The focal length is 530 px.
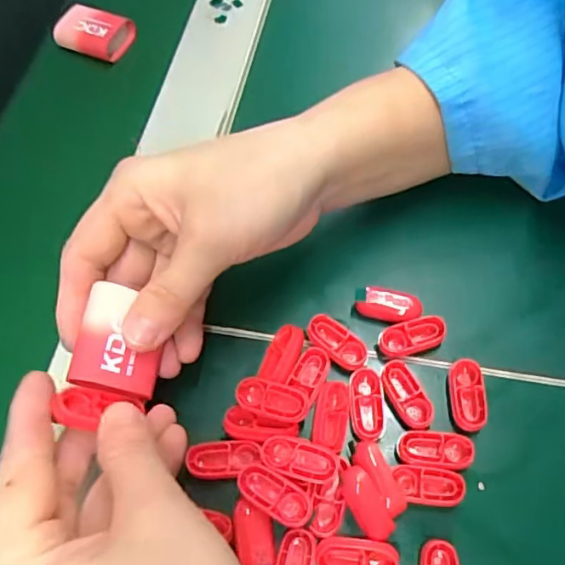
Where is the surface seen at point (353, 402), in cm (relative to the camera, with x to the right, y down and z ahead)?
(3.4, 5.7, 24.4)

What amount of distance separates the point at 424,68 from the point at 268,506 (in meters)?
0.21

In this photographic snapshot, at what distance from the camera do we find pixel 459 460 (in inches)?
9.05

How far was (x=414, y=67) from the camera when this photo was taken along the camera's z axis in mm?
252

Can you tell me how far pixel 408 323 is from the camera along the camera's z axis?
0.857ft

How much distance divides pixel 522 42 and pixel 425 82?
0.06 meters

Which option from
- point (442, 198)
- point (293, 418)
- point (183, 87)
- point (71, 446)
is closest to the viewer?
point (71, 446)

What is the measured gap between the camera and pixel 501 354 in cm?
26.1

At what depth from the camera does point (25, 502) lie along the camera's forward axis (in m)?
0.17

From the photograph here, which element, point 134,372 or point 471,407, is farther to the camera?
point 471,407

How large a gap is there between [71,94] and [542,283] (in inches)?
21.69

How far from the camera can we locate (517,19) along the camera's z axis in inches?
10.13

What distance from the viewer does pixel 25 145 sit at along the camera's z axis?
0.65 metres

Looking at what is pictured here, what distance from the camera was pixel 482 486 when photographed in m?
0.23

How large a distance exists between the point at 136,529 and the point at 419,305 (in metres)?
0.17

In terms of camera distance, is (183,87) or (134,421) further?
(183,87)

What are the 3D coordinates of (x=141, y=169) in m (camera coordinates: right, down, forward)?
(-0.056, -0.045, 0.223)

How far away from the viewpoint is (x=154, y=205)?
0.22 meters

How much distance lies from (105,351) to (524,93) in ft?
0.75

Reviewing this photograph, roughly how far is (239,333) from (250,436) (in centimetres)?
5.7

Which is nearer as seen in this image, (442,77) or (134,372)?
(134,372)

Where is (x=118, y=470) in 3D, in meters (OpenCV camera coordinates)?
(-0.054, 0.063, 0.177)

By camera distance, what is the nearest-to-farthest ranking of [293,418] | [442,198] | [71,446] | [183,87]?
[71,446]
[293,418]
[442,198]
[183,87]
